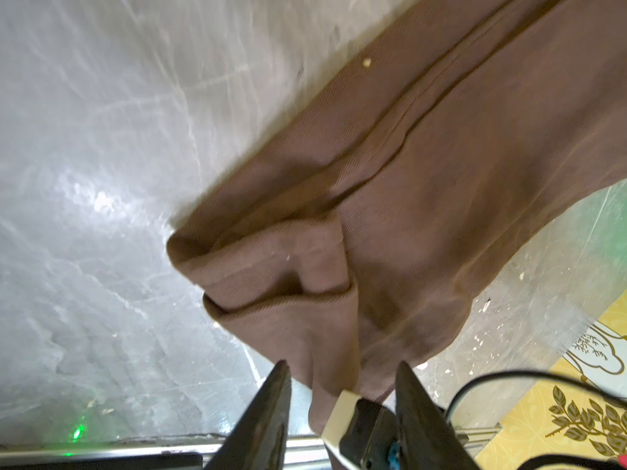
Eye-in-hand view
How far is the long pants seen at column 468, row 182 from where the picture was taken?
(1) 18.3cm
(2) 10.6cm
1
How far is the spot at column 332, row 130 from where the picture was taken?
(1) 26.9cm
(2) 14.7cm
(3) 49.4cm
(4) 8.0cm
2
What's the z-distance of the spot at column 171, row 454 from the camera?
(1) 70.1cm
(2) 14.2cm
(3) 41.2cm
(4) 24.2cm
4
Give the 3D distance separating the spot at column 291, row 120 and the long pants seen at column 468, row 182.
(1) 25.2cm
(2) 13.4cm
2
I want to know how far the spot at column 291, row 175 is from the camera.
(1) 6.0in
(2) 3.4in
1
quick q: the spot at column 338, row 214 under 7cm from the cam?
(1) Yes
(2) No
2
